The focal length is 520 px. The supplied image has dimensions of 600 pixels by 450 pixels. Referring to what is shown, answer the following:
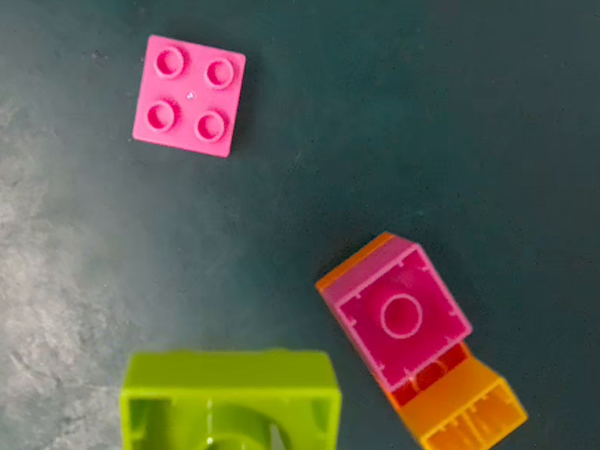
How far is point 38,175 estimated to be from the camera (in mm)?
175

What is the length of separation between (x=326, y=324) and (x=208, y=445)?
0.415 feet

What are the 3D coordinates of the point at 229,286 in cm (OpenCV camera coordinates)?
(-2.7, 2.1, 19.3)

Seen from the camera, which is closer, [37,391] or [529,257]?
[37,391]

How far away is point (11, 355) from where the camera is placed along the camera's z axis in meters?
0.179

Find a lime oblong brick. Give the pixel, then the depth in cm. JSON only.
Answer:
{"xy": [231, 439], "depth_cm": 8.0}

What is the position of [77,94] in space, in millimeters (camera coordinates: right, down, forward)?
(-81, -44, 175)

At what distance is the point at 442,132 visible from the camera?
0.668 feet

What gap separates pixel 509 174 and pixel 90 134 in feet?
0.513

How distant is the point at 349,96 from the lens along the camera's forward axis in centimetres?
19.5

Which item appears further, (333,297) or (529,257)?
(529,257)

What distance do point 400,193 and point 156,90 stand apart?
9.6 cm

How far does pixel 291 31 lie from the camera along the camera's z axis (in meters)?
0.188

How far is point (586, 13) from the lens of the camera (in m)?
0.211

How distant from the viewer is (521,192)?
21.2cm

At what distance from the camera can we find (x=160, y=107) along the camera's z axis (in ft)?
0.533

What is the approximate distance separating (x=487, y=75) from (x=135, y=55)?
0.130 meters

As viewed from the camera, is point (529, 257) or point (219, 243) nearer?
point (219, 243)
